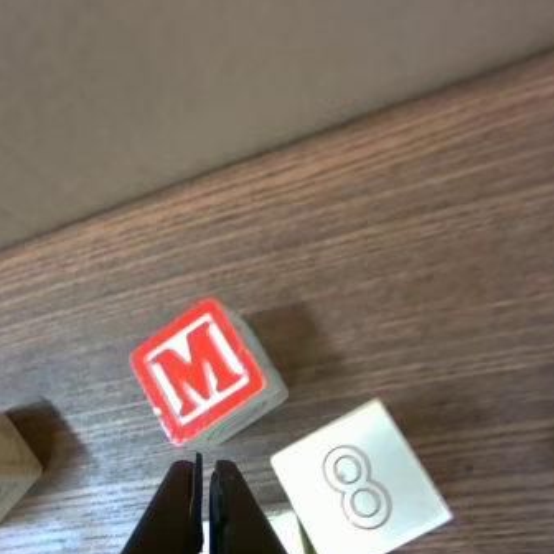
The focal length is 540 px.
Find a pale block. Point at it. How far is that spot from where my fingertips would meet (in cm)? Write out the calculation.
Where the fingertips would meet: at (203, 485), depth: about 9.5 cm
Pale block: at (368, 503), depth: about 12.0 cm
Forward = object depth - fingertip depth = 12.0 - 9.5 = 2.5 cm
Right of the fingertips: about 3.7 cm
Down from the fingertips: about 1.3 cm
Straight-line distance = sqrt(forward^2 + right^2 + down^2) = sqrt(2.5^2 + 3.7^2 + 1.3^2) = 4.7 cm
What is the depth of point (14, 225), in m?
0.21
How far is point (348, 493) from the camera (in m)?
0.12
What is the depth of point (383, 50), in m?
0.15
